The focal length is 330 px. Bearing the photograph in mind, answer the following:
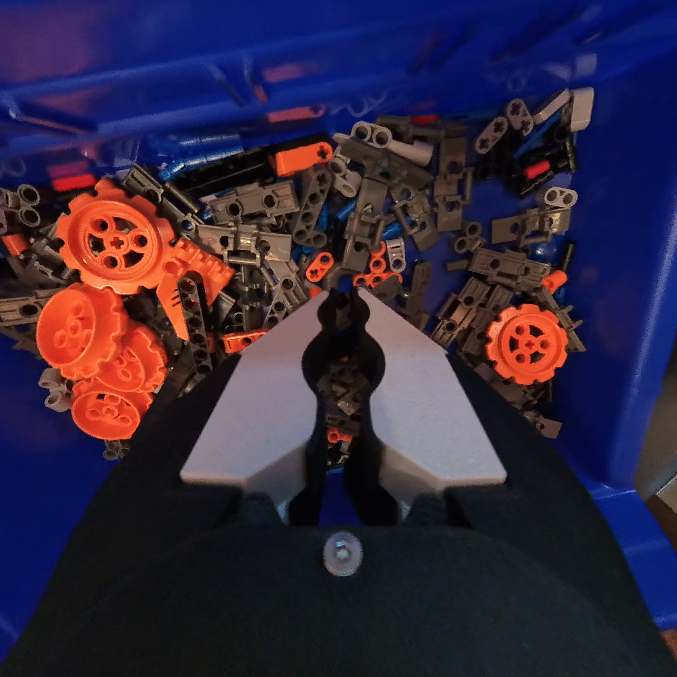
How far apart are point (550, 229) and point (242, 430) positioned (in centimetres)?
16.1

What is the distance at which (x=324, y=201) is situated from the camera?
0.438 feet

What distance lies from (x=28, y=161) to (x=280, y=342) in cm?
9.5

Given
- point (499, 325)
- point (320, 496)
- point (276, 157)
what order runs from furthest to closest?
1. point (320, 496)
2. point (499, 325)
3. point (276, 157)

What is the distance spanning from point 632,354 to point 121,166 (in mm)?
223

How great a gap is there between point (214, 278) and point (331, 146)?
0.071 metres

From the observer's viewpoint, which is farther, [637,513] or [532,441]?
[637,513]

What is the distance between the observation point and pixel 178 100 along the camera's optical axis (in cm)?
7.8

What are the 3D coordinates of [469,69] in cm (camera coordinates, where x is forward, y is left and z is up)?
(8.9, -3.7, 7.7)

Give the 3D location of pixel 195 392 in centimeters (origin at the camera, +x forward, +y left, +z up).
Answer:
(8.4, 3.6, -1.3)

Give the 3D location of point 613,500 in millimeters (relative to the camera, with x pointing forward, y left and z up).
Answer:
(169, -141, -83)

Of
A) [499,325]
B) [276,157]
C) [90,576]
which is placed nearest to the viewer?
[90,576]

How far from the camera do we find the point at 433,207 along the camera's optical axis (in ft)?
0.481

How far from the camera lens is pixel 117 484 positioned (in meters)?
0.065

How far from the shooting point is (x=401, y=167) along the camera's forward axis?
12.7cm

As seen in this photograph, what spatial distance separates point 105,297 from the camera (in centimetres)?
13.3

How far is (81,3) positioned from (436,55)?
7.2 cm

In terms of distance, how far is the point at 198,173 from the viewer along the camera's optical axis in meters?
0.128

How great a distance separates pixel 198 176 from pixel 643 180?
0.555 ft

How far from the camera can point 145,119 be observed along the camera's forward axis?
3.30 inches

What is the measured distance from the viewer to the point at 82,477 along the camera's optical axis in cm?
17.2

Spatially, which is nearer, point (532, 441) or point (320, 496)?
point (532, 441)

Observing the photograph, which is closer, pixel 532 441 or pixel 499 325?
pixel 532 441
